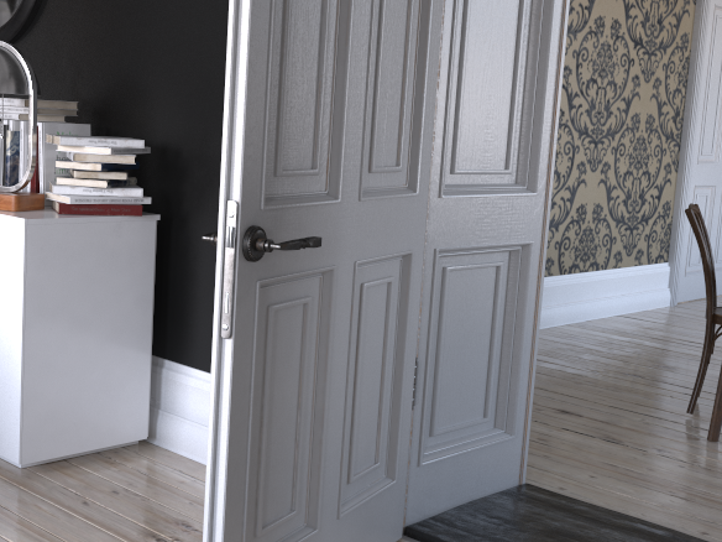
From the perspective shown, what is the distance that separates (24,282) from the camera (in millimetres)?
3546

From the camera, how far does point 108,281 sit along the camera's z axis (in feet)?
12.5

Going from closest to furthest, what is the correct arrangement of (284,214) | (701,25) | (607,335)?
(284,214)
(607,335)
(701,25)

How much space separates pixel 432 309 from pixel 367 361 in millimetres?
416

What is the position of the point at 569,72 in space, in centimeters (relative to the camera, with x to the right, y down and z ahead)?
(130, -125, 704)

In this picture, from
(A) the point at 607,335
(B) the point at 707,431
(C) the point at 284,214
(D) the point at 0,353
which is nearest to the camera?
(C) the point at 284,214

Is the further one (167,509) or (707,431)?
(707,431)

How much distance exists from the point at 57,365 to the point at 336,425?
1.28 metres

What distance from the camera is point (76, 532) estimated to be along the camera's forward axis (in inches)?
126

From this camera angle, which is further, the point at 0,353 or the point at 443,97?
the point at 0,353

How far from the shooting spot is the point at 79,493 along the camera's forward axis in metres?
3.54

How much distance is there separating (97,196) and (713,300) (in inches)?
120

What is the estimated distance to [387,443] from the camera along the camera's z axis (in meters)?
3.24

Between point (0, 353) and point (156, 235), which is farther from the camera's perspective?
point (156, 235)

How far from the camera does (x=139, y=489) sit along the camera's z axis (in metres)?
3.63

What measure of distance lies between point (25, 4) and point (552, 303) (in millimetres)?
4022

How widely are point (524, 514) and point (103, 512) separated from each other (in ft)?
4.47

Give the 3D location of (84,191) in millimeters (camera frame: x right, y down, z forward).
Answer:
(-972, -281, 3789)

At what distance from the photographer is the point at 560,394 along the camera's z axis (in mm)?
5434

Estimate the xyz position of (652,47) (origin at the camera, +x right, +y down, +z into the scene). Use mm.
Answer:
(1998, -1542, 7797)

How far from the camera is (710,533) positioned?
3677mm

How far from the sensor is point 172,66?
13.1 ft

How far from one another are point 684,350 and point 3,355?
4.42 meters
